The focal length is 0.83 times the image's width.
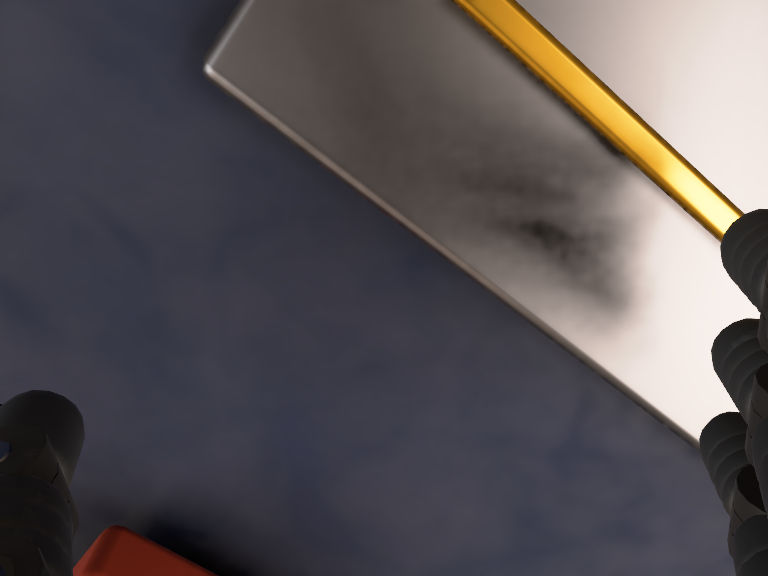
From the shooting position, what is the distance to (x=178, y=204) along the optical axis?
0.16 m

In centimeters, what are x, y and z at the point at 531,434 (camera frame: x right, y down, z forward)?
(4.5, 4.5, 19.4)

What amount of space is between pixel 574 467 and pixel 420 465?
0.05m

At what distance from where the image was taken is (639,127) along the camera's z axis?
13.9cm

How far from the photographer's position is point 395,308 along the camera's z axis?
0.577 ft

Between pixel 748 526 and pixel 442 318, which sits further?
pixel 442 318

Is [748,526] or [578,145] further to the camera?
[578,145]

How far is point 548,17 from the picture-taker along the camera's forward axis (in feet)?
0.44

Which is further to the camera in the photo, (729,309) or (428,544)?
(428,544)

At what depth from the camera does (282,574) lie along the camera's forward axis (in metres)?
0.22

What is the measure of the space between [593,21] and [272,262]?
0.10 meters

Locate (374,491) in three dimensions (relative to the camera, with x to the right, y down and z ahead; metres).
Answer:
(-0.003, 0.064, 0.202)

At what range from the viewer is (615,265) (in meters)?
0.16

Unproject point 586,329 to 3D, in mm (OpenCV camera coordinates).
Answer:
(53, 11, 166)

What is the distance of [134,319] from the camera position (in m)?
0.18

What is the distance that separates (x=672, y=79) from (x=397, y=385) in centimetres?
10.6

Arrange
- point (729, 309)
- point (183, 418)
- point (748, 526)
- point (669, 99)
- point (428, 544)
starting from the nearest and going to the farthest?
point (748, 526) → point (669, 99) → point (729, 309) → point (183, 418) → point (428, 544)

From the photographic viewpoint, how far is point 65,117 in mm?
154

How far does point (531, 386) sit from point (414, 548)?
0.07 meters

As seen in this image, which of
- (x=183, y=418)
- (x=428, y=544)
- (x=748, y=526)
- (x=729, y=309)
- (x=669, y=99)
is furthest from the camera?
(x=428, y=544)

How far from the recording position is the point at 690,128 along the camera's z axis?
14.5 centimetres

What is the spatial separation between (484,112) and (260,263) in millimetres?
70

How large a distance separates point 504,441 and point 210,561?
106 mm
